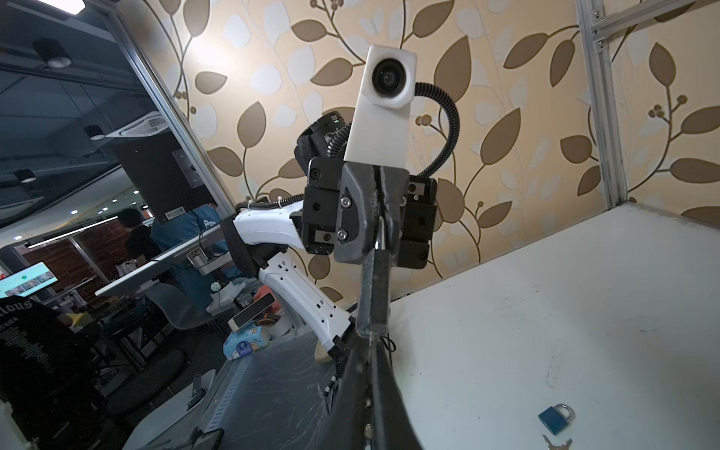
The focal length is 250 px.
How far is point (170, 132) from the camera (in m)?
0.763
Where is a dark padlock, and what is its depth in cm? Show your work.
Position in the image: (553, 419)
Endpoints: (545, 426), (570, 407)
Size in the image = √((570 − 545)² + (426 − 407)²) = 31 px
Actual size ≈ 4.7 cm
Depth = focal length × actual size / size in the image = 250 × 4.7 / 31 = 37.9 cm
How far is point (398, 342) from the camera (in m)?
0.610
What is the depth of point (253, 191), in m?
0.728
